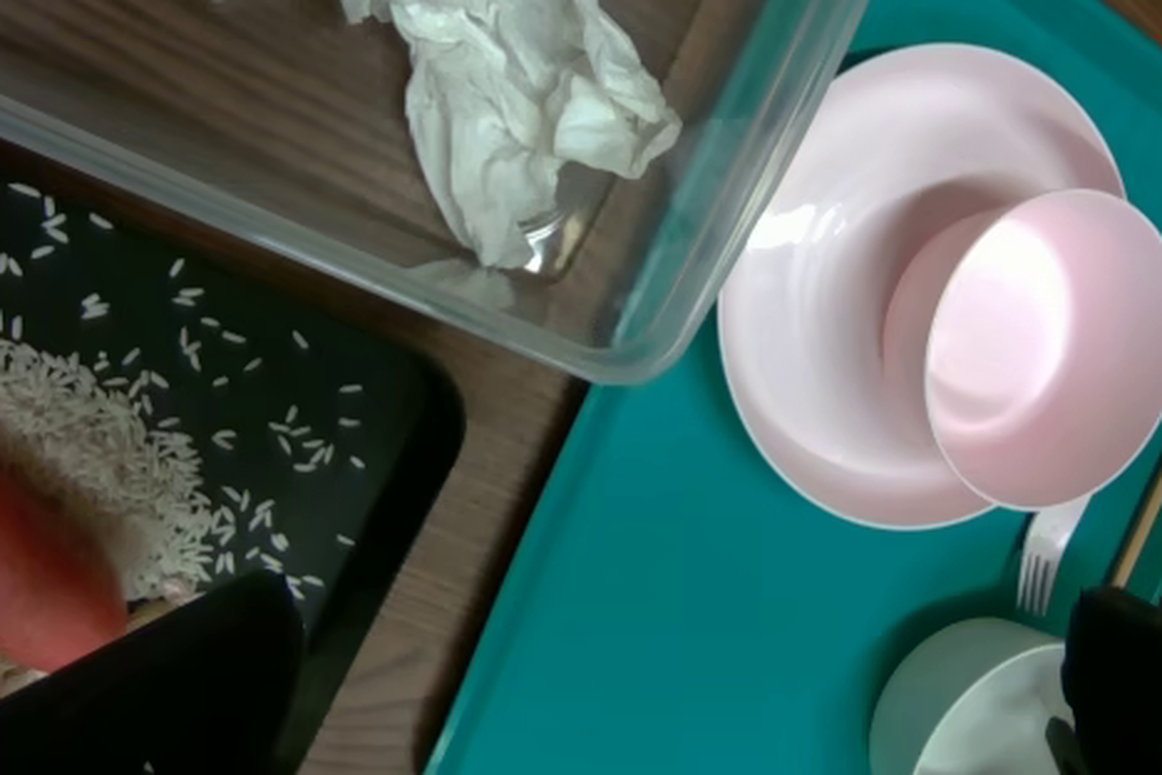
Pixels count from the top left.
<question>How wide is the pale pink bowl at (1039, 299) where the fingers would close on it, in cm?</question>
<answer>Around 11.7 centimeters across.</answer>
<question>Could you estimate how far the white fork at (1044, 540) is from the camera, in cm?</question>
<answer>Approximately 36.4 centimeters.</answer>
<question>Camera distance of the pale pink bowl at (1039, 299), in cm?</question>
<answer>The pale pink bowl at (1039, 299) sits about 34.2 centimeters away.</answer>
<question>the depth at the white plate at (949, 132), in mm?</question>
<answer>Approximately 317 millimeters.</answer>
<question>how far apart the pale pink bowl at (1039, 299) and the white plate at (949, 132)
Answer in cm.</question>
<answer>It's about 8.3 centimeters.</answer>
